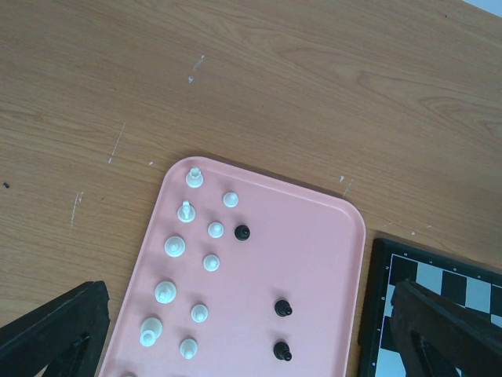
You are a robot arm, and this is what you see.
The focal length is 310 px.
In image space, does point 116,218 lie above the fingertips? Yes.
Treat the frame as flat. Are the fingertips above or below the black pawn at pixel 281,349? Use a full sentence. In the frame, the fingertips are above the black pawn at pixel 281,349.
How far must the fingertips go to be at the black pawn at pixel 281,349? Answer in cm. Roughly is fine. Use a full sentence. The distance separating the black pawn at pixel 281,349 from the fingertips is 23 centimeters.
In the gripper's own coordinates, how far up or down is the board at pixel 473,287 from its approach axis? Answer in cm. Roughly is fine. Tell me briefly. You'd move 17 centimeters down.
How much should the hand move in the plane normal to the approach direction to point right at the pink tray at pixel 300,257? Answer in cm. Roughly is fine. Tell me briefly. Shift 5 centimeters to the right and 13 centimeters down.
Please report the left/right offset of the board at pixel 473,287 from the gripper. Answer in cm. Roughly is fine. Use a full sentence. The lateral offset of the board at pixel 473,287 from the gripper fingertips is 25 centimeters to the right.
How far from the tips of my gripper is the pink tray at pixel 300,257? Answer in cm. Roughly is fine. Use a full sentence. From the end effector fingertips to the pink tray it is 24 centimeters.
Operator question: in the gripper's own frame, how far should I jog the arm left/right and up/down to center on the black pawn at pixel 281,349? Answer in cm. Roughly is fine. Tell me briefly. Move 3 centimeters to the right and 19 centimeters down.
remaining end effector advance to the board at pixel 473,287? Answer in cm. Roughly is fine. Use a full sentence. The forward offset of the board at pixel 473,287 from the gripper's fingertips along the gripper's axis is 19 centimeters.
